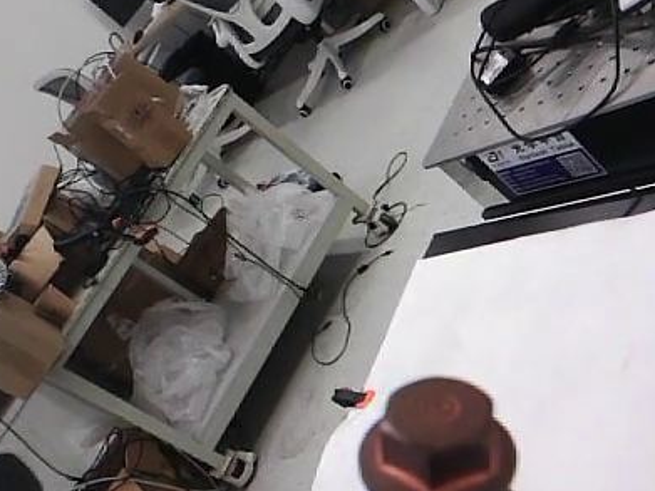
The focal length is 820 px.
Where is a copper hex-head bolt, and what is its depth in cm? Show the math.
Location: (438, 458)
Edge pixels: (362, 446), (513, 446)
Size in pixels = 513 - 362 = 151 px
Physical size: about 1.8 cm
Depth = focal length * physical size / size in pixels = 820 * 1.8 / 151 = 9.8 cm
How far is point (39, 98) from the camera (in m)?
3.688
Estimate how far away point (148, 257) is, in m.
2.867
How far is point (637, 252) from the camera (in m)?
0.630
